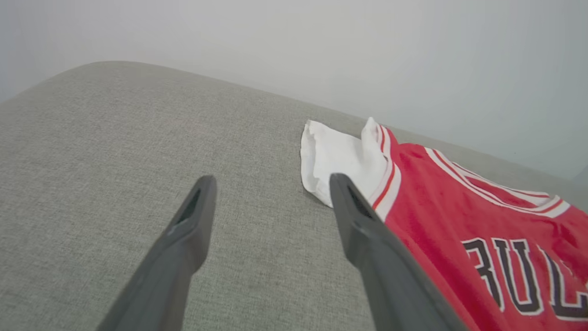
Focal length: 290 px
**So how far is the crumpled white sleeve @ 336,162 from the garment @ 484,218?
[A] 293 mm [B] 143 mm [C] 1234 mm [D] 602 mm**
B

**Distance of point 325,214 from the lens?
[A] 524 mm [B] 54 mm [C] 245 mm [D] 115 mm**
C

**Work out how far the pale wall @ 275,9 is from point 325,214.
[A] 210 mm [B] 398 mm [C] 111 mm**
B

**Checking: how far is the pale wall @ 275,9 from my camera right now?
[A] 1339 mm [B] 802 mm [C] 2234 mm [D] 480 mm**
D

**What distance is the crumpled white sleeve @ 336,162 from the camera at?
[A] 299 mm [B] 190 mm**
A

